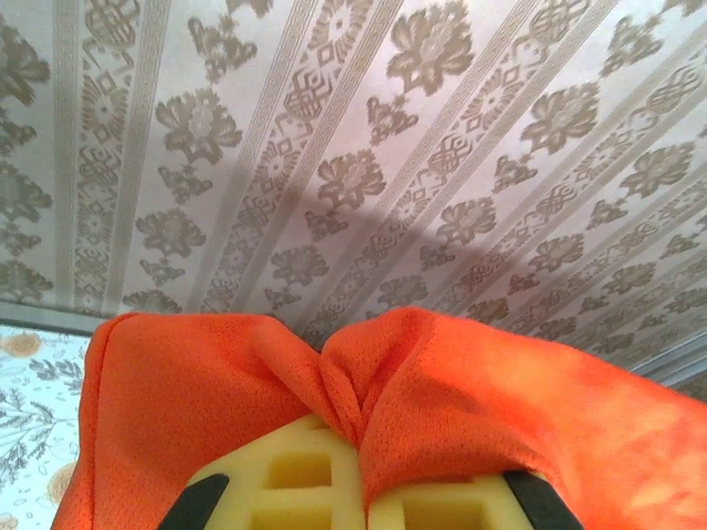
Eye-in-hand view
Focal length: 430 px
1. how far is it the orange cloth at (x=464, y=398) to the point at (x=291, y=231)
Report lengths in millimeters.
~397 mm.
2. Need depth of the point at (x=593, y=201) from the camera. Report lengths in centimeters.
~46.0 cm.
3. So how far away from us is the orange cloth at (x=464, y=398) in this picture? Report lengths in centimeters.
~7.3 cm.
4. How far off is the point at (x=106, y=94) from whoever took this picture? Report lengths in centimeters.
~32.7 cm.
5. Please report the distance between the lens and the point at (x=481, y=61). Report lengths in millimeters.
~334 mm.
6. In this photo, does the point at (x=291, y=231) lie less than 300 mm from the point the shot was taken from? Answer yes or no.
No.
